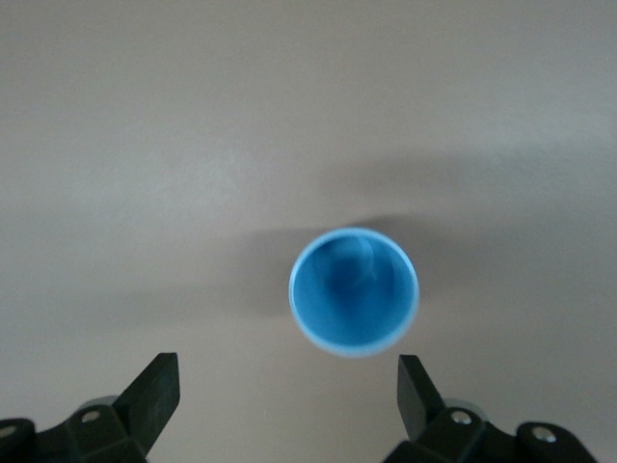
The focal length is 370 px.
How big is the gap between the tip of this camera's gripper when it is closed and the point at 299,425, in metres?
0.230

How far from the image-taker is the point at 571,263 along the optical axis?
0.332 meters

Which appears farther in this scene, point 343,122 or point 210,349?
point 210,349

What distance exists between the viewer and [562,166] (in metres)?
0.321

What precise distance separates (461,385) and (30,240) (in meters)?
0.423

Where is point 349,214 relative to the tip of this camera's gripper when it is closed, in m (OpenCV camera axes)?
(0.044, -0.081, 0.166)

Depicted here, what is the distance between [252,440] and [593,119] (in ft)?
1.392

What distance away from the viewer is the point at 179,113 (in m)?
0.322

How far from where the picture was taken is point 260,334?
348 millimetres

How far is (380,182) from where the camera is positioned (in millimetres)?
326

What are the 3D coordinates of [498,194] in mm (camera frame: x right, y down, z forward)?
(164, -36, 325)

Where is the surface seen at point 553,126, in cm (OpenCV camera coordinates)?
(20.7, -9.3, 31.6)

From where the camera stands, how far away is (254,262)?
0.339m

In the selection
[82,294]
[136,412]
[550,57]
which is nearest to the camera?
[136,412]

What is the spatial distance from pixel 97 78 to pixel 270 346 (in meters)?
0.282

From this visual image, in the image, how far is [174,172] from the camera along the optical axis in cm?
32.9

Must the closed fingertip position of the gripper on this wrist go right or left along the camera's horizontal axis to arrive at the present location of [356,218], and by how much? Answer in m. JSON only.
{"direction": "right", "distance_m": 0.050}

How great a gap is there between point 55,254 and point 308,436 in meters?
0.294

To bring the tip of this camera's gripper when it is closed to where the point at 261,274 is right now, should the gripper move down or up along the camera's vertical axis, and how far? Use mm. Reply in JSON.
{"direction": "up", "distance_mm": 27}

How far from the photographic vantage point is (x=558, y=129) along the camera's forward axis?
0.316 metres

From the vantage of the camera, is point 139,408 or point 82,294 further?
point 82,294

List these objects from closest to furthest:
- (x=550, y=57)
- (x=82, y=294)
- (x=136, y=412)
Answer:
(x=136, y=412) → (x=550, y=57) → (x=82, y=294)

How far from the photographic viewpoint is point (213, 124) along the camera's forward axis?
323 mm

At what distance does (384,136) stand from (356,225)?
0.263ft

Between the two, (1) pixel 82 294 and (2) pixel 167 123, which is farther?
(1) pixel 82 294

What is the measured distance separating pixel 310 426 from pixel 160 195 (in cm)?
26.0

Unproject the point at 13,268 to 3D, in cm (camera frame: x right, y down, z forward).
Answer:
(-27.8, 3.1, 34.4)
